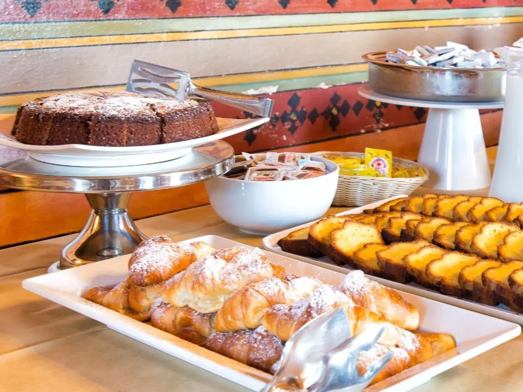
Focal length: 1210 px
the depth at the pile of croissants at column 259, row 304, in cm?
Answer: 119.5
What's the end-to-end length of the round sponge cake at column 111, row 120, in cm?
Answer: 23.6
